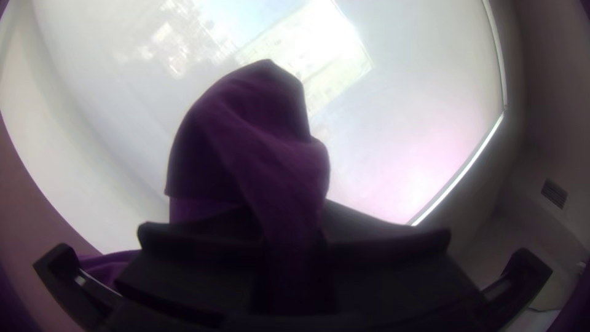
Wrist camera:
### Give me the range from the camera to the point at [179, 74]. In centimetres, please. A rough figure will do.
approximately 29 centimetres

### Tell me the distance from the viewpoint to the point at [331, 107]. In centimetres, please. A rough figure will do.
approximately 38 centimetres

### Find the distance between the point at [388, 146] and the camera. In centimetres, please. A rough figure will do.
approximately 44 centimetres

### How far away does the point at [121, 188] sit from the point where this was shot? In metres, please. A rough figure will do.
approximately 0.31 metres

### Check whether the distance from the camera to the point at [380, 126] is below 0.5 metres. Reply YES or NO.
YES

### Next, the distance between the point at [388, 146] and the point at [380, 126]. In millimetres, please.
approximately 57 millimetres

